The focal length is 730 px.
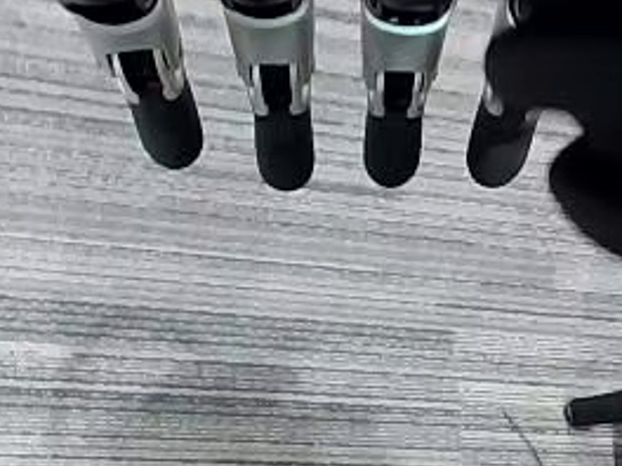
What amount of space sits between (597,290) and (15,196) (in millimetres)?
493

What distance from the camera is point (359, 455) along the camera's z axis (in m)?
0.563

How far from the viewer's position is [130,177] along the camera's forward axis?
0.599 metres

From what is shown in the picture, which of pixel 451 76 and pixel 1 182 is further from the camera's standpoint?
pixel 451 76

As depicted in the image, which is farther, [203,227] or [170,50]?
[203,227]

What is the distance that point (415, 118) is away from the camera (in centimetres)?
19.1

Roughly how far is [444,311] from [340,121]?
18.8 cm

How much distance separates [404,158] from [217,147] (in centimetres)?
43.3

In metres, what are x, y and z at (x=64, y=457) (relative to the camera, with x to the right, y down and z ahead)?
(-0.179, 0.164, 0.526)

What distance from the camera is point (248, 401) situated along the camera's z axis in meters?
0.561

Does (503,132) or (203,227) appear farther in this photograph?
(203,227)

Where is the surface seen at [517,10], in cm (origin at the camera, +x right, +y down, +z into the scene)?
(1.8, -1.9, 6.7)

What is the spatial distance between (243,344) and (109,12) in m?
0.455

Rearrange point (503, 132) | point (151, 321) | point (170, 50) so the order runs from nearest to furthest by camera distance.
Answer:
point (170, 50) → point (503, 132) → point (151, 321)

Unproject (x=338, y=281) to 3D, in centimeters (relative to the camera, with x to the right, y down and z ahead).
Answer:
(2.2, 4.1, 60.5)

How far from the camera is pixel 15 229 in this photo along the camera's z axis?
1.870ft

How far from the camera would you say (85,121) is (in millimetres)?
607

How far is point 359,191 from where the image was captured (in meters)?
0.635

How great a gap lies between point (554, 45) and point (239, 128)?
580mm

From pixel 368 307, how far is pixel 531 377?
6.01 inches

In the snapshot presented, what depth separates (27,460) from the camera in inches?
20.52

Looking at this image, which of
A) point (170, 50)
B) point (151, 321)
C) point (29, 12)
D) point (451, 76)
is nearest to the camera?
point (170, 50)

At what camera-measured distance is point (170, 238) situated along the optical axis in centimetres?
59.0
